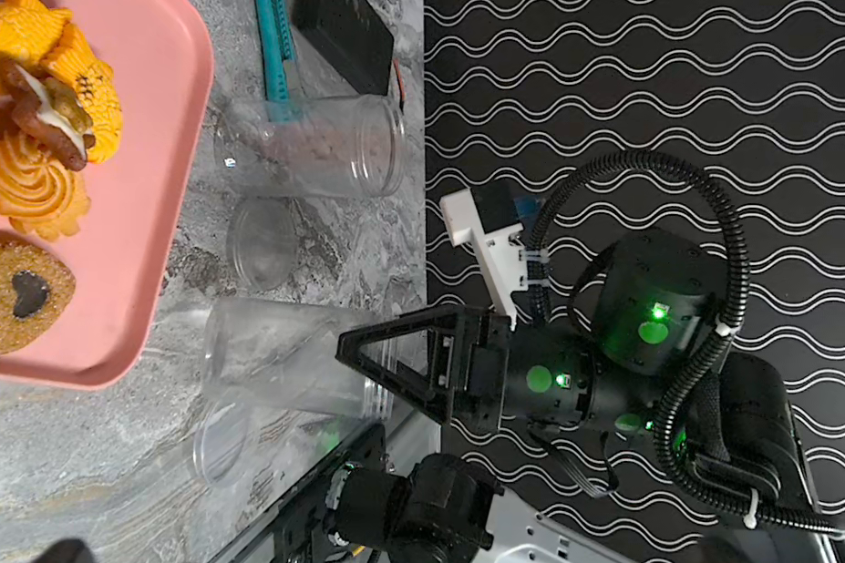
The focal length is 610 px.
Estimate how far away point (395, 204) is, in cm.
70.1
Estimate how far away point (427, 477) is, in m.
0.53
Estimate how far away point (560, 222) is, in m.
0.78
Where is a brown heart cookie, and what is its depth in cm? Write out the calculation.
Pixel: (17, 281)
Edge pixels: (17, 240), (24, 345)
Apparent span = √((24 − 17)² + (345 − 240)²) = 105 px
True span ≈ 4.6 cm
Distance from the camera = focal length × true span ÷ apparent span = 610 × 4.6 ÷ 105 = 26.7 cm
